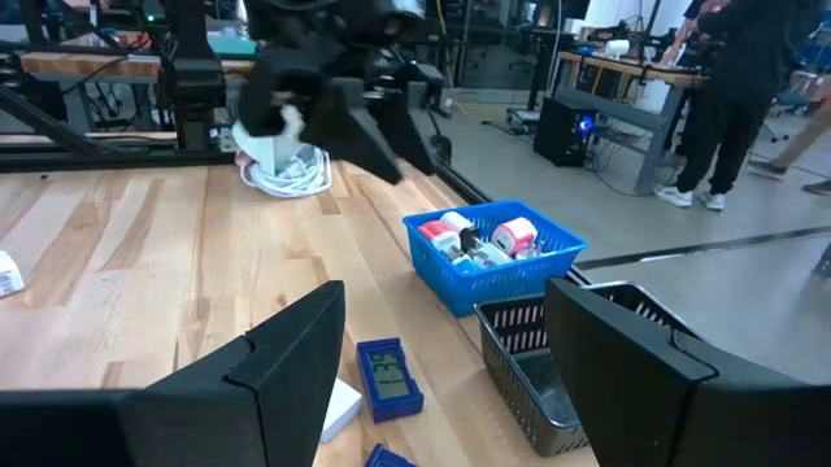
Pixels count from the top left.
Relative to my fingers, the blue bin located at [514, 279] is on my right.
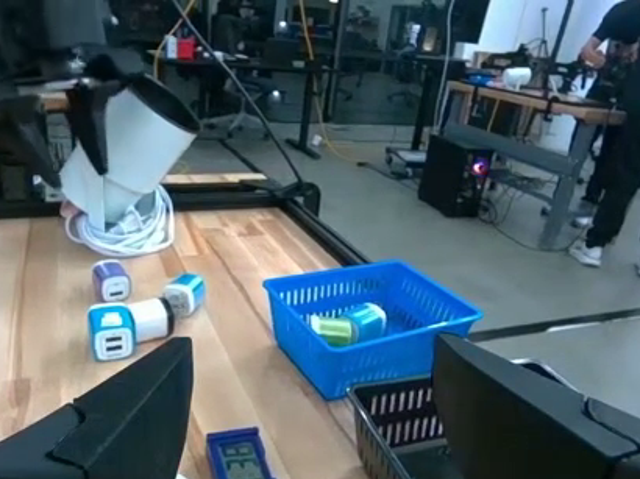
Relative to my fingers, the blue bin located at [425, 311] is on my right.
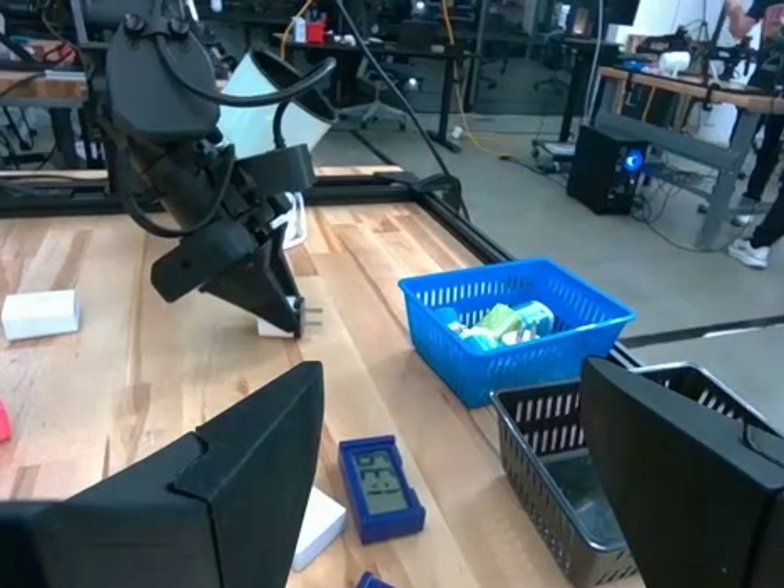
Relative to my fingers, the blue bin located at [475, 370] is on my right.
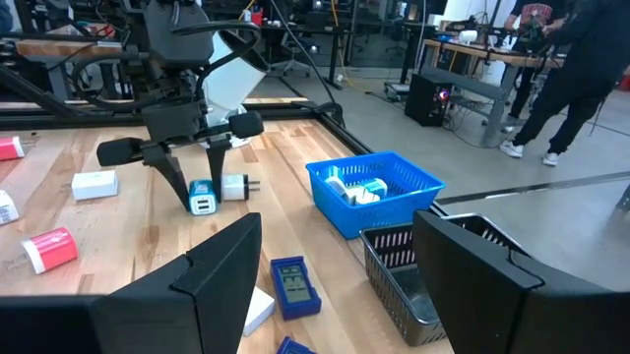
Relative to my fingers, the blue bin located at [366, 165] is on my right.
